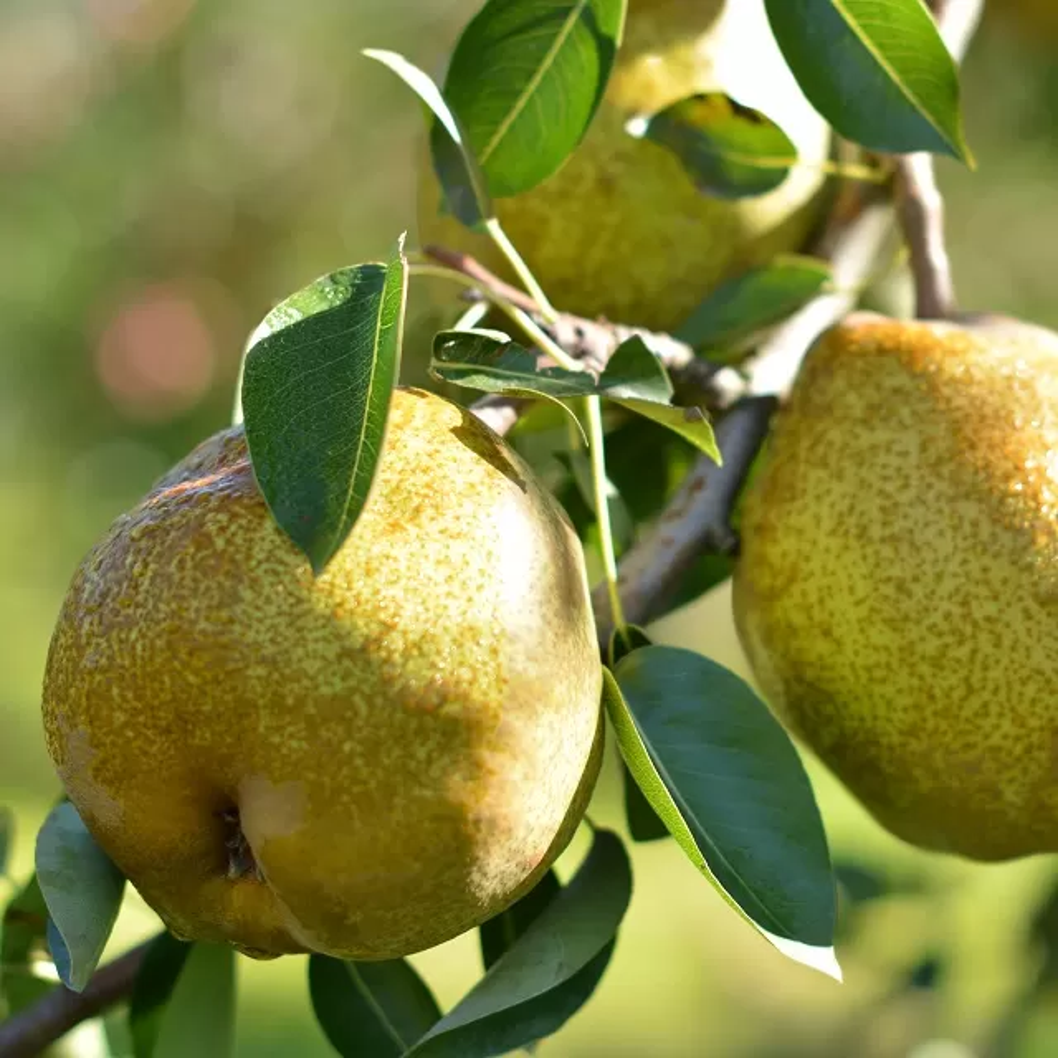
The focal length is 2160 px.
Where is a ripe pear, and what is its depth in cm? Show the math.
Position in the image: (331, 698)
Endpoints: (68, 792), (589, 604)
Apparent span = sqrt((589 - 68)**2 + (792 - 604)**2) = 554 px
Actual span ~ 7.8 cm
Depth = focal length * actual span / apparent span = 2160 * 7.8 / 554 = 30.4 cm
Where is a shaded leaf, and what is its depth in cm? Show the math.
Position in the image: (326, 399)
Endpoints: (300, 548), (356, 266)
Apparent span = sqrt((356 - 300)**2 + (548 - 266)**2) = 288 px
Actual span ~ 4.0 cm
Depth = focal length * actual span / apparent span = 2160 * 4.0 / 288 = 30.0 cm
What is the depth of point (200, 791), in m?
0.309
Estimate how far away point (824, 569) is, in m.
0.380
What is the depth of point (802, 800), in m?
0.338
